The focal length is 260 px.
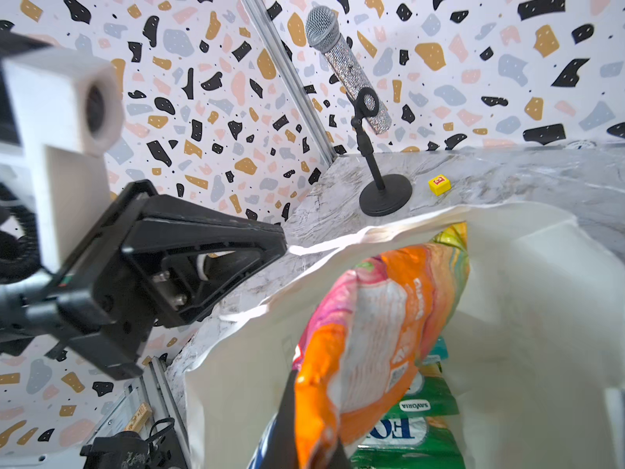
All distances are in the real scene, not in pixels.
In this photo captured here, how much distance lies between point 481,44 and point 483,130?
5.99 inches

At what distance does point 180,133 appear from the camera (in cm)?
59.3

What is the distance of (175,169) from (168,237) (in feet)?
1.779

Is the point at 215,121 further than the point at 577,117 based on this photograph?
Yes

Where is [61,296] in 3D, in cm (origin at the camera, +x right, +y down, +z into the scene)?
(-10.6, 2.4, 10.7)

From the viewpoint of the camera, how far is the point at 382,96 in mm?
620

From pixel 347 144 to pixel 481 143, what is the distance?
1.165ft

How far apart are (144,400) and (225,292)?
0.571m

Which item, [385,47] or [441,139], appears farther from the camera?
[441,139]

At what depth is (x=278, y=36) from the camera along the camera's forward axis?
66.3 centimetres

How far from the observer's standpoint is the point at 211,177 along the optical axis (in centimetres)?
65.3

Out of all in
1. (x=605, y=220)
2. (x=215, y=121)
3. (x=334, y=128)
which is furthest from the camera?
(x=334, y=128)

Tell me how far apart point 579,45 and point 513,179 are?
0.183 metres

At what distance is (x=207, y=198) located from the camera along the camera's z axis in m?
0.654

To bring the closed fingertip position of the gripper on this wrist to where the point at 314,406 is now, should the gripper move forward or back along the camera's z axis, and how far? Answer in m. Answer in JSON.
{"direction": "back", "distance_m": 0.027}

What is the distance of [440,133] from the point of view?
0.599 metres

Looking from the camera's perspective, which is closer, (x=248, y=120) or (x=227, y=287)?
(x=227, y=287)

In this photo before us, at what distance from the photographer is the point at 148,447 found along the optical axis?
347 millimetres

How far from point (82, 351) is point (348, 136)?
0.763 meters

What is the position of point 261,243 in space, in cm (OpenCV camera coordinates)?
(-3.0, 0.5, 15.1)

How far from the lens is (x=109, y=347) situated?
12.2cm

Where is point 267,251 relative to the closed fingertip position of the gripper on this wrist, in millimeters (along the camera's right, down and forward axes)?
(-22, -41, 59)

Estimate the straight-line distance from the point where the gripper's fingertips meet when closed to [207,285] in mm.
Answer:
94

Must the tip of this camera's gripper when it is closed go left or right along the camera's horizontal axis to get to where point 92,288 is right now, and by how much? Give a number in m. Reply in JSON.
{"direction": "left", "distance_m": 0.089}

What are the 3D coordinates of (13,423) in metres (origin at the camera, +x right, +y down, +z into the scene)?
(-0.569, 0.336, 0.480)

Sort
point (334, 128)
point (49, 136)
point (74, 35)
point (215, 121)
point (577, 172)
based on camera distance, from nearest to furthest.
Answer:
point (49, 136), point (577, 172), point (74, 35), point (215, 121), point (334, 128)

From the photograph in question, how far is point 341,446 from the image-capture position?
6.2 cm
